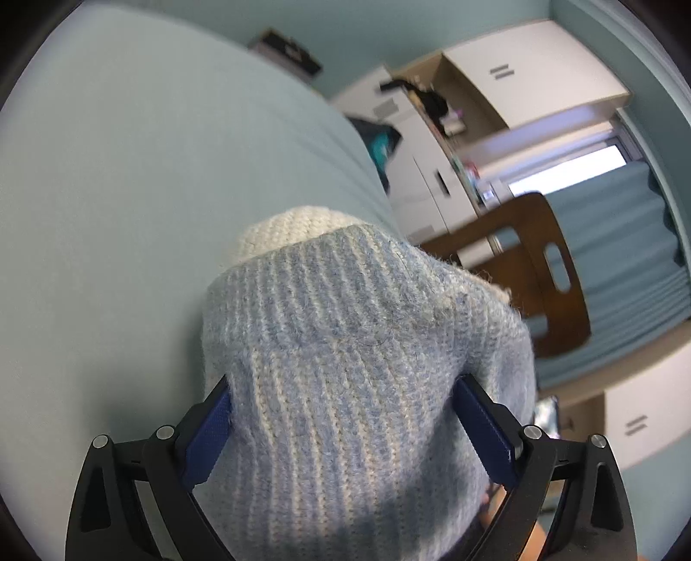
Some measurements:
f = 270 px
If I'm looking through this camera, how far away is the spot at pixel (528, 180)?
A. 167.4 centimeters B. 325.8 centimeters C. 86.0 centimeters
A
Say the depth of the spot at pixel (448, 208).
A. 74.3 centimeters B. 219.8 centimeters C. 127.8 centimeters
C
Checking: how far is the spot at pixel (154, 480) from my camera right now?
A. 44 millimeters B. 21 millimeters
A
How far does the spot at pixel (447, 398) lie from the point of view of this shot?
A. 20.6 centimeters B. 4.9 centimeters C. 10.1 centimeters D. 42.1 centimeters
C
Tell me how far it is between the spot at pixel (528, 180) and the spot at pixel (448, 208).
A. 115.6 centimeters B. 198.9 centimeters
A
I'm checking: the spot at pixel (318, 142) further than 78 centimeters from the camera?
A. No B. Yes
A
